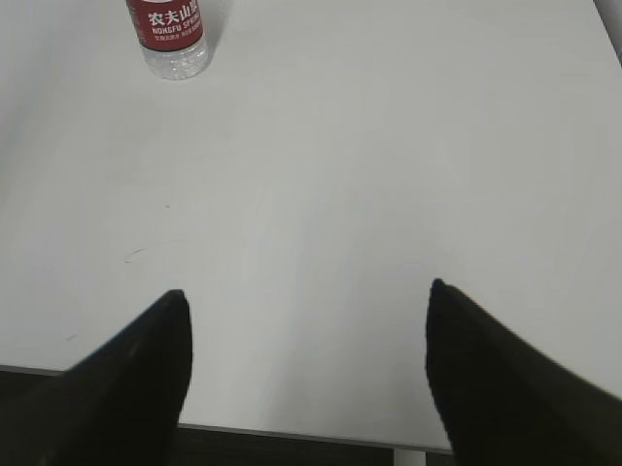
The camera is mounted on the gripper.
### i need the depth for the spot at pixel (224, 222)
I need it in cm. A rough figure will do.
39 cm

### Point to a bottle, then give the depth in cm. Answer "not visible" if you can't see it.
(168, 38), 45 cm

